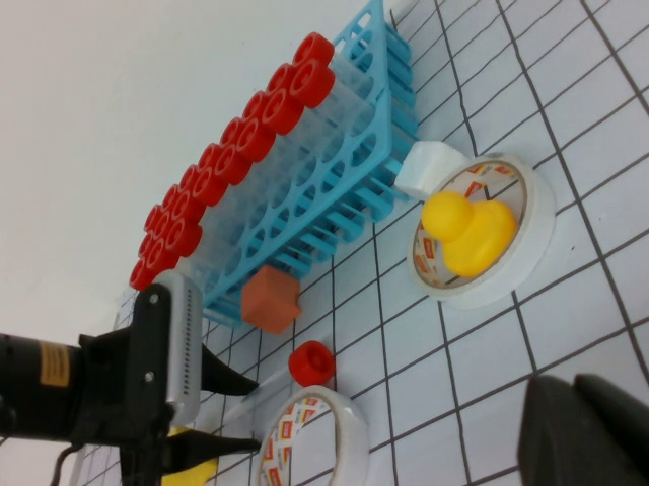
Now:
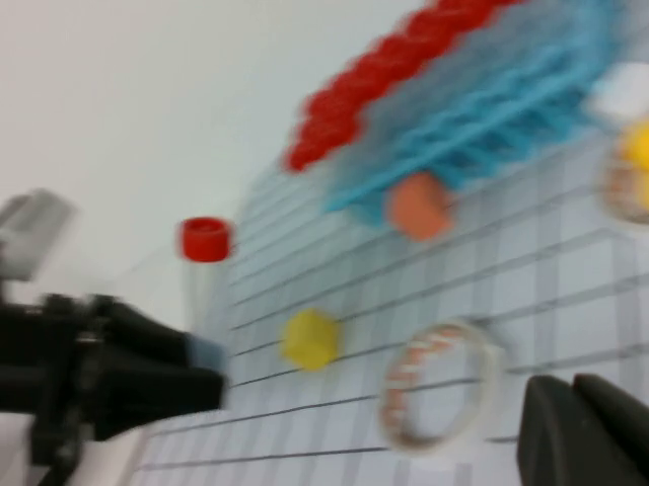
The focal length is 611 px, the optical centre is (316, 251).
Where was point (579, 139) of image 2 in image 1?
[397, 213]
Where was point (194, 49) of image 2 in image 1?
[32, 178]
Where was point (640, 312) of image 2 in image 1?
[472, 368]
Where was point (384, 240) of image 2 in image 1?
[251, 336]
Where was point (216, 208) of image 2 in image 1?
[90, 328]
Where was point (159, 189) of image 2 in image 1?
[25, 322]
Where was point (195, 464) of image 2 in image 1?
out of view
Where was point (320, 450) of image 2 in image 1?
out of view
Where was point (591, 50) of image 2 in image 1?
[384, 136]
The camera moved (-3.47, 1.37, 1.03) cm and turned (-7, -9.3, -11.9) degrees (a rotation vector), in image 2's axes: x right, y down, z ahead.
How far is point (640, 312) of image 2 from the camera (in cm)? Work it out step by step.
Same point in image 1: (472, 368)
Lens distortion: small
With the camera's turn undone = (472, 368) rotated by (7, 9.3, 11.9) degrees = (557, 337)
Parallax in x = 557 - 640 = -83 px
Pixels from centre = 557 - 316 = 241 px
Depth = (focal length * move right - pixels from centre * move ahead) / parallax = (611 * (-3.47) - 241 * 1.03) / (-83) = (-2120.17 - 248.23) / (-83) = -2368.4 / (-83) = 28.5 cm
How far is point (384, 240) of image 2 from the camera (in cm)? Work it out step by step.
Same point in image 1: (251, 336)
Lens distortion: small
With the camera's turn undone = (251, 336) rotated by (7, 9.3, 11.9) degrees = (342, 256)
Parallax in x = 342 - 384 = -42 px
Pixels from centre = 342 - 316 = 26 px
Depth = (focal length * move right - pixels from centre * move ahead) / parallax = (611 * (-3.47) - 26 * 1.03) / (-42) = (-2120.17 - 26.78) / (-42) = -2146.95 / (-42) = 51.1 cm
